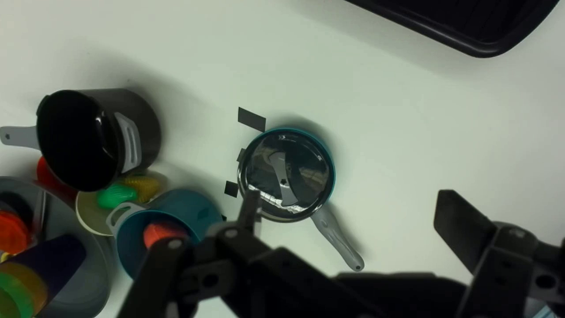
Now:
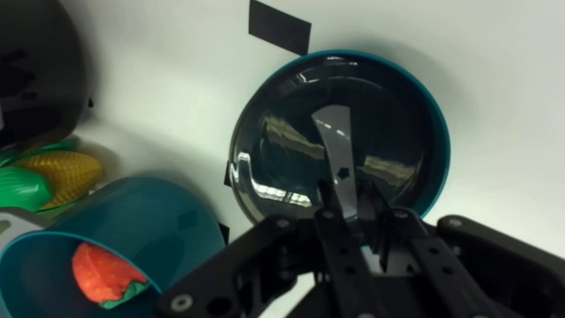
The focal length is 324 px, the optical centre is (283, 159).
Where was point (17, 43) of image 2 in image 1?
[142, 130]
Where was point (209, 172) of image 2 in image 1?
[217, 187]
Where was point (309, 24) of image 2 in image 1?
[265, 118]
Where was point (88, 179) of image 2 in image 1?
[153, 191]
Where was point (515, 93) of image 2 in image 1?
[354, 150]
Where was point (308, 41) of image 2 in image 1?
[265, 125]
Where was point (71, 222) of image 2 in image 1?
[157, 207]
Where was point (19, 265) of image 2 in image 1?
[123, 231]
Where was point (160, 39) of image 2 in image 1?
[196, 123]
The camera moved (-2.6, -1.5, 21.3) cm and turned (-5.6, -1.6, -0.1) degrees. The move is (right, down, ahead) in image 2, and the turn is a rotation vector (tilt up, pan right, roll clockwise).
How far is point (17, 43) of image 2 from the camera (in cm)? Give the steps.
Same point in image 1: (142, 130)
Lens distortion: small
Corrected for the turn = (142, 130) rotated by (5.6, 1.6, 0.1) degrees = (151, 98)
Parallax in x = 151 - 17 = 134 px
Pixels from centre = 151 - 283 = -132 px
Depth = (focal length * move right - pixels from centre * move ahead) / parallax = (324 * (-2.6) - (-132) * 21.3) / 134 = (-842.4 - (-2811.6)) / 134 = 1969.2 / 134 = 14.7 cm
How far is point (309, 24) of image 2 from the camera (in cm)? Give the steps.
Same point in image 1: (265, 118)
Lens distortion: small
Corrected for the turn = (265, 118) rotated by (5.6, 1.6, 0.1) degrees = (274, 85)
Parallax in y = 85 - 24 = 61 px
Pixels from centre = 85 - 159 = -74 px
Depth = (focal length * move down - pixels from centre * move ahead) / parallax = (324 * (-1.5) - (-74) * 21.3) / 61 = (-486 - (-1576.2)) / 61 = 1090.2 / 61 = 17.9 cm
